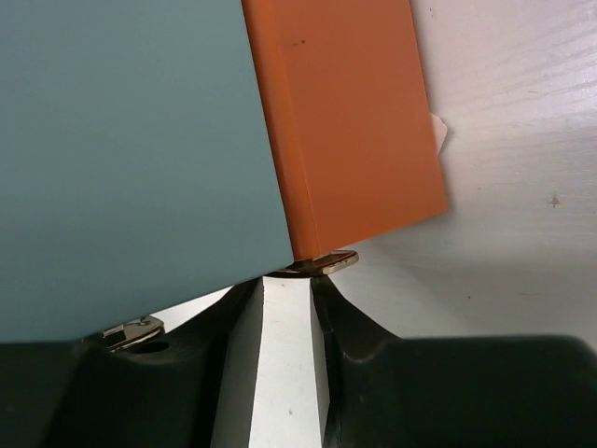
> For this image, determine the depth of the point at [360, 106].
around 101 mm
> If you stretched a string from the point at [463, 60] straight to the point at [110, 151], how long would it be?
around 114 mm
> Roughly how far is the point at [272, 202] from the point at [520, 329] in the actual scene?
around 102 mm
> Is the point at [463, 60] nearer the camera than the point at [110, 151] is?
no
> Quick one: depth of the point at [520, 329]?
around 126 mm
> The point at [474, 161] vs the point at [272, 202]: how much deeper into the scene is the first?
around 46 mm
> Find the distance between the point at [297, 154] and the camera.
around 84 mm
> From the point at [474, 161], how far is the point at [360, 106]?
around 51 mm
